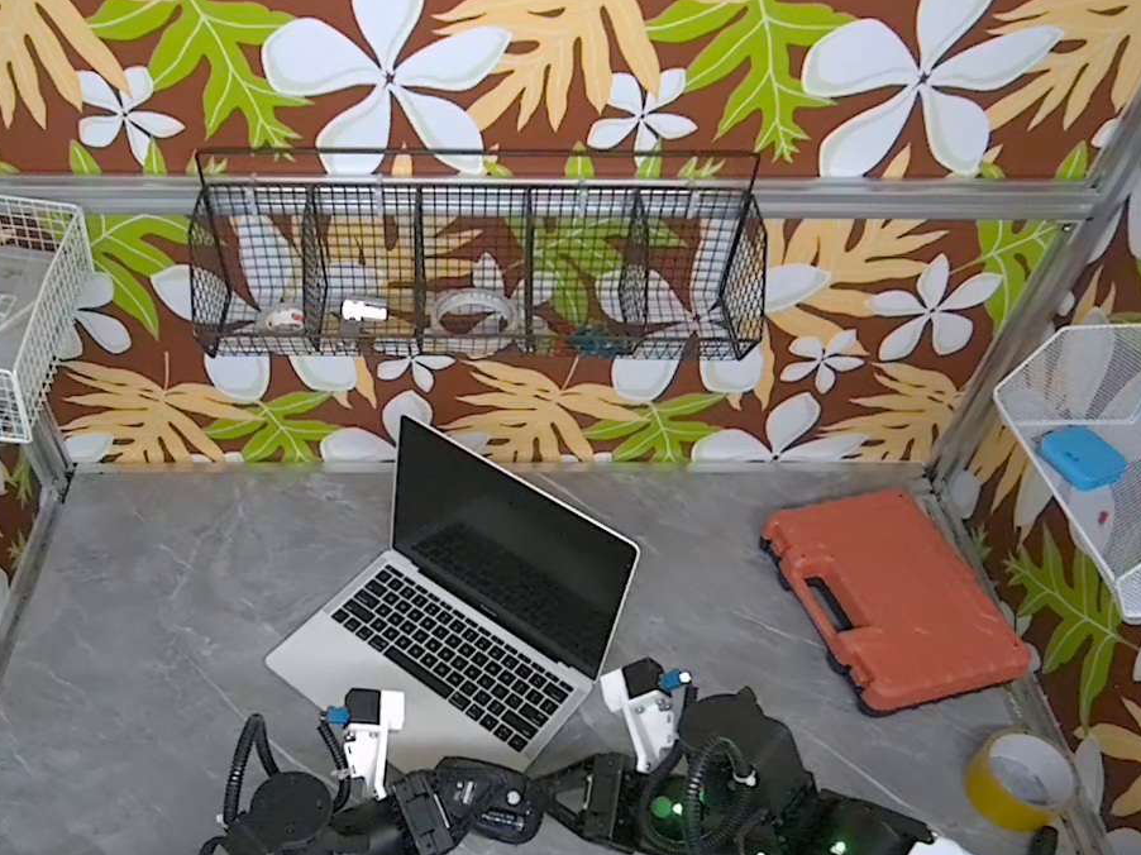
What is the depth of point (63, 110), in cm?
89.4
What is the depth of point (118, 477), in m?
1.239
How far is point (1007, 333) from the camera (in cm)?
108.3
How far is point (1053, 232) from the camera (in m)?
0.988
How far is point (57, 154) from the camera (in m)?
0.931
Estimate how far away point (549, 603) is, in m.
1.093
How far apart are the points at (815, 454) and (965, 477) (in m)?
0.195
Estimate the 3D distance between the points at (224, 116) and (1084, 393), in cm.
93.5
